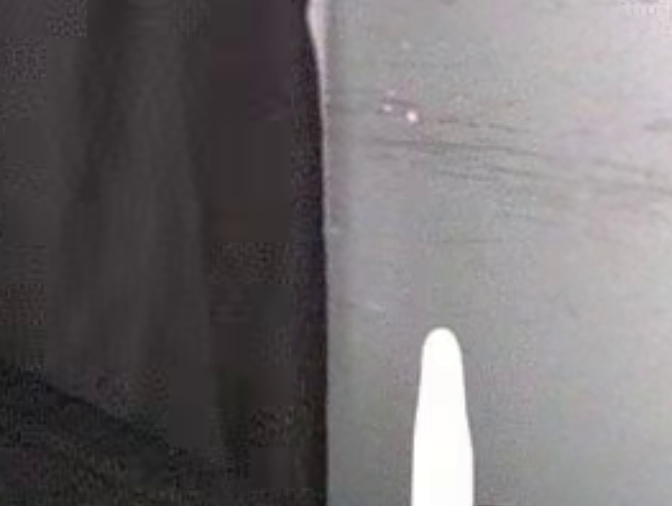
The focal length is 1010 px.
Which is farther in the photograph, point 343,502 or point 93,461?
point 343,502

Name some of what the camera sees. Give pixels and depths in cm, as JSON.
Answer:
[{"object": "spoon handle", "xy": [438, 445], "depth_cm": 15.5}]

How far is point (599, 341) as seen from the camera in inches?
30.48

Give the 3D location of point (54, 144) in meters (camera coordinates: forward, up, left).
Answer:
(0.845, 0.092, 0.235)

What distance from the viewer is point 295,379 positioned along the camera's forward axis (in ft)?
3.06

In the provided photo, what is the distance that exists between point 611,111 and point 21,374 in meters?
0.48

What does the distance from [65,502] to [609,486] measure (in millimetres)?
422

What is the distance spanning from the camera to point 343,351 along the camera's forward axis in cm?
95.7

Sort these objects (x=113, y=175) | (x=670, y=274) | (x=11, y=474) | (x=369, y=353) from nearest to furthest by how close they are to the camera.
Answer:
(x=11, y=474), (x=670, y=274), (x=113, y=175), (x=369, y=353)

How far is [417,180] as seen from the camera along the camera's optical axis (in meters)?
0.86

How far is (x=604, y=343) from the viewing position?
2.530ft

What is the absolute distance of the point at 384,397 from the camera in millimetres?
933

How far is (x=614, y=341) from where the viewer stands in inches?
30.14

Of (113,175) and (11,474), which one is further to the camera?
(113,175)

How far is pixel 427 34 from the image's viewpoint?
32.45 inches

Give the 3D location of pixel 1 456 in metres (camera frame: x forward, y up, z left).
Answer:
(0.643, -0.125, 0.207)

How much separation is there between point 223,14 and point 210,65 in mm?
46

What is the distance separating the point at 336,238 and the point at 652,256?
0.31m
